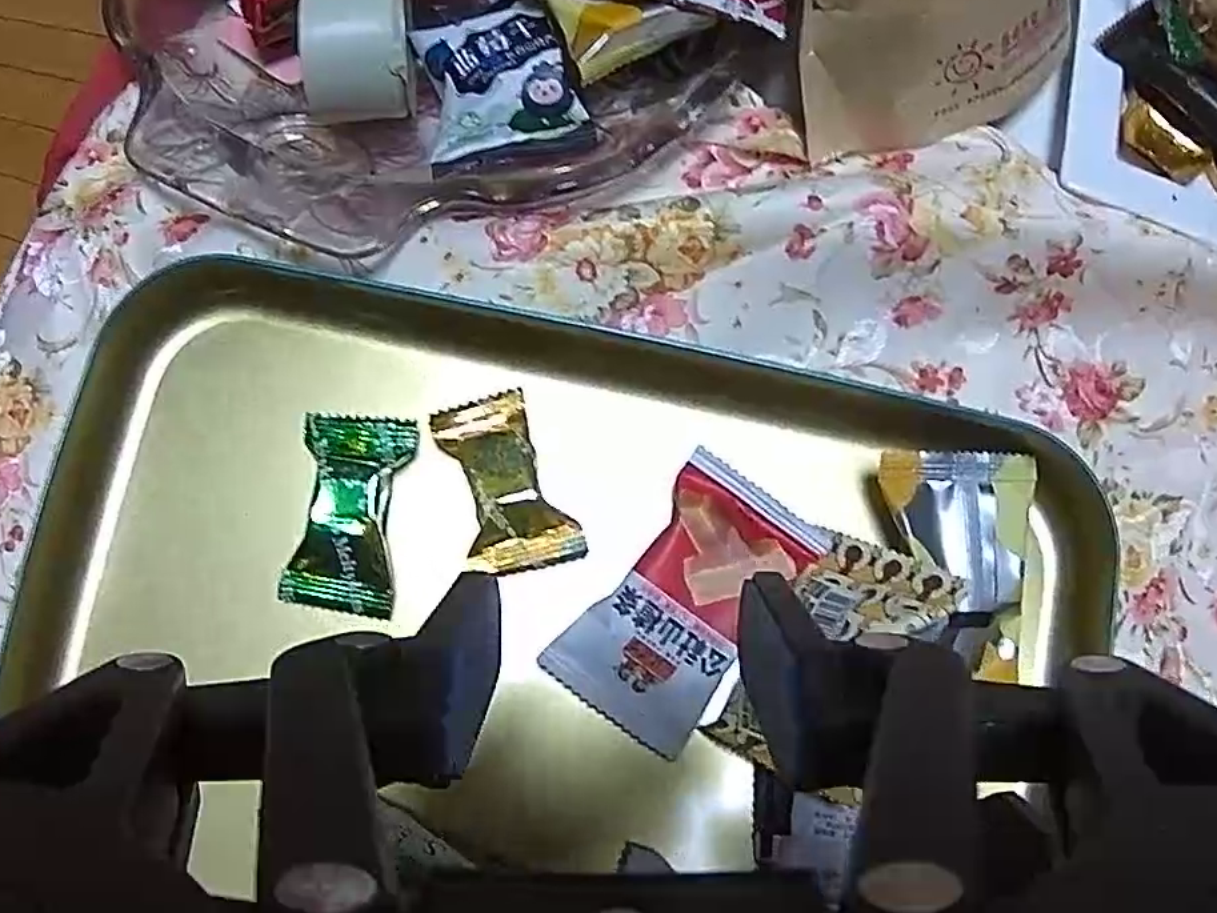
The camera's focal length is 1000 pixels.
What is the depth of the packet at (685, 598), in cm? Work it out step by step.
Actual span ≈ 7.5 cm
Endpoints: (603, 713), (763, 492)
Span in the image = sqrt((763 - 603)^2 + (713 - 492)^2) = 273 px
Distance from the camera = focal length * actual span / span in the image = 1000 * 7.5 / 273 = 27.5 cm
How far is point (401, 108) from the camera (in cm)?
29.4
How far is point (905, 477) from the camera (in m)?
0.27
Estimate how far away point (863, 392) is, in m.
0.27
